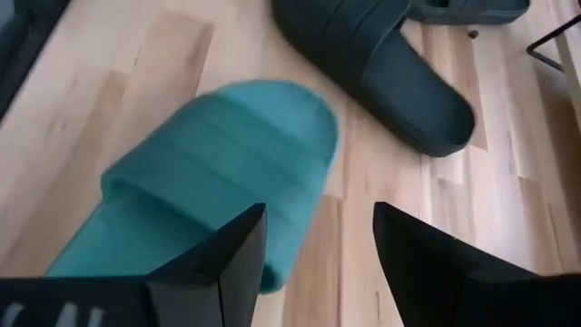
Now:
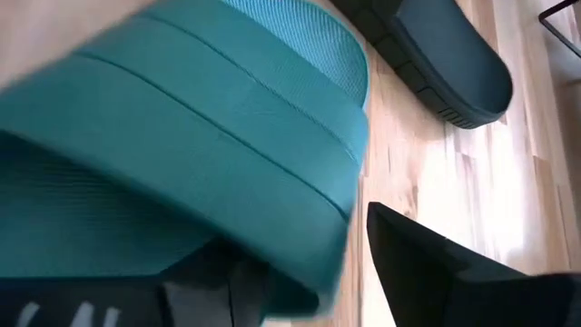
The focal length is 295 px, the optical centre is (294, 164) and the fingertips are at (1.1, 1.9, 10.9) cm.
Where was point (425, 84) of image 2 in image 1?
[395, 125]
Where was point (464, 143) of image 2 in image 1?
[440, 169]
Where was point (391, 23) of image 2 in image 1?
[362, 85]
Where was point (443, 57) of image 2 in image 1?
[409, 104]
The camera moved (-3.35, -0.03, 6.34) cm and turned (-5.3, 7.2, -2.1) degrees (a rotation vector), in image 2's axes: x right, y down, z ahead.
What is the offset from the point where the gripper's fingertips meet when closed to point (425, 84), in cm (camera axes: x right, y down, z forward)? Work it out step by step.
Same point in image 1: (395, 125)
Lens distortion: small
Corrected for the turn = (395, 125) rotated by (5.3, -7.2, 2.1) degrees = (358, 102)
Disparity in x = 358 - 425 = -67 px
Pixels from centre = 358 - 294 = 64 px
Depth = (focal length × move right - pixels from centre × move ahead) / disparity = (295 × (-3.35) - 64 × 6.34) / (-67) = (-988.25 - 405.76) / (-67) = -1394.01 / (-67) = 20.8 cm
Right of the camera = (x - centre x) × depth / focal length = (425 - 294) × 20.8 / 295 = 9.2 cm
Down from the camera = (y - centre y) × depth / focal length = (84 - 164) × 20.8 / 295 = -5.6 cm
From the fingertips = (right, down, depth) - fingertips = (9.2, -5.6, 20.8) - (1.1, 1.9, 10.9) = (8.1, -7.5, 9.9) cm
Is that point where the fingertips would close? no
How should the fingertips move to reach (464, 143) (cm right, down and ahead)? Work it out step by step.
Same point in image 1: (440, 169)
Lens distortion: small
Corrected for the turn = (440, 169) rotated by (5.3, -7.2, 2.1) degrees = (397, 147)
Disparity in x = 397 - 464 = -67 px
Pixels from centre = 397 - 294 = 103 px
Depth = (focal length × move right - pixels from centre × move ahead) / disparity = (295 × (-3.35) - 103 × 6.34) / (-67) = (-988.25 - 653.02) / (-67) = -1641.27 / (-67) = 24.5 cm
Right of the camera = (x - centre x) × depth / focal length = (464 - 294) × 24.5 / 295 = 14.1 cm
Down from the camera = (y - centre y) × depth / focal length = (143 - 164) × 24.5 / 295 = -1.7 cm
From the fingertips = (right, down, depth) - fingertips = (14.1, -1.7, 24.5) - (1.1, 1.9, 10.9) = (13.0, -3.6, 13.6) cm
Is that point where the fingertips would close? no
